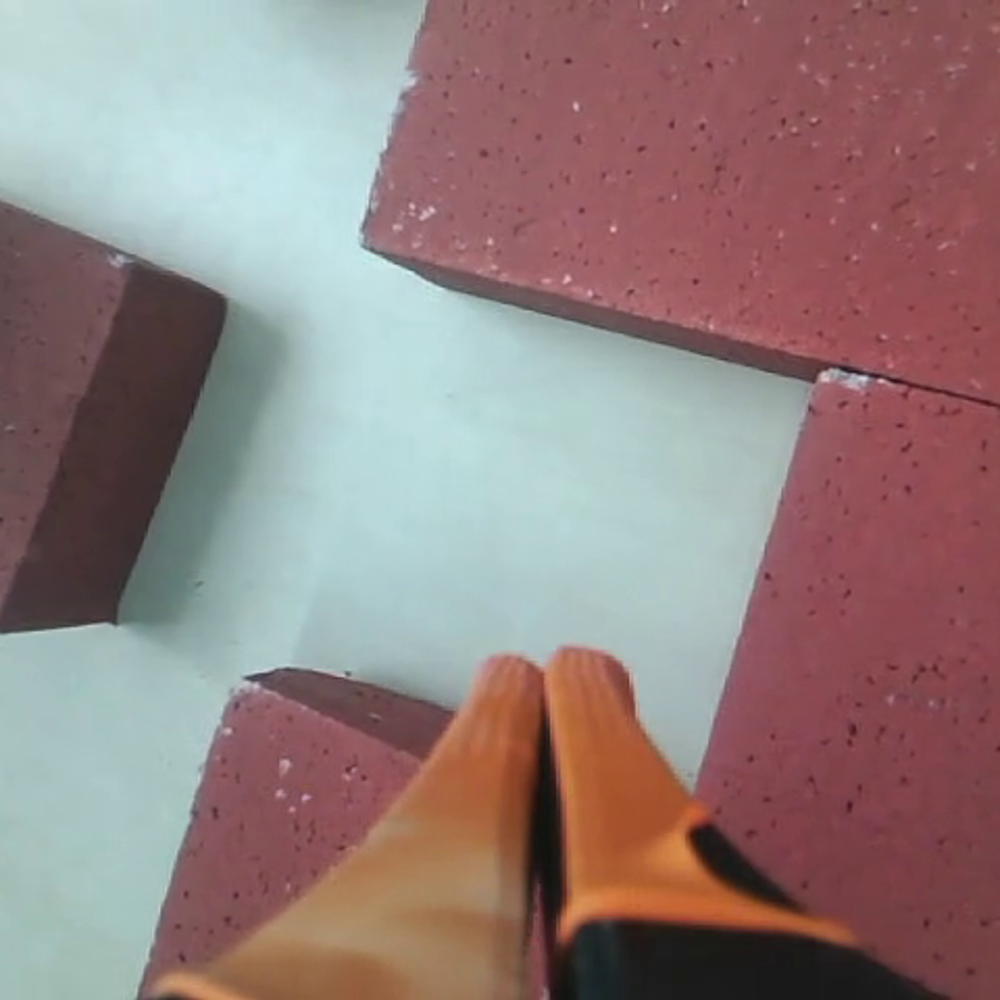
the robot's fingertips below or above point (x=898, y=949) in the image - Above.
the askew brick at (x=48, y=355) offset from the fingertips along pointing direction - 197mm.
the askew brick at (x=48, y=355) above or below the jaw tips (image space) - Above.
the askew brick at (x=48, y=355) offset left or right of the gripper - Left 146mm.
